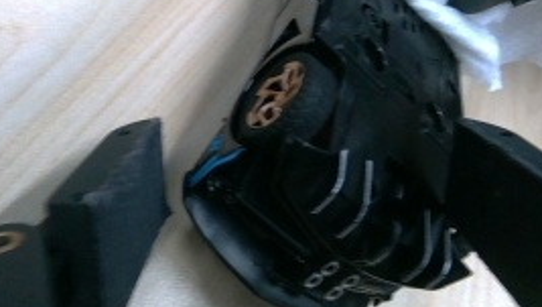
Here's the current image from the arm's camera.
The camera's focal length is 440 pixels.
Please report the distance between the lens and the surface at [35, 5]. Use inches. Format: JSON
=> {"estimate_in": 4.4}
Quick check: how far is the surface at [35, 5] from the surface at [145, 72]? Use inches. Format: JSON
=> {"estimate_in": 1.3}
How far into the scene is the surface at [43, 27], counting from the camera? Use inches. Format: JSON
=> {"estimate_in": 4.4}
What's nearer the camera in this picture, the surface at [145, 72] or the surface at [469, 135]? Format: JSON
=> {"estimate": "surface at [469, 135]"}
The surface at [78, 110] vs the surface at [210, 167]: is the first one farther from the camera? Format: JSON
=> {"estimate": true}
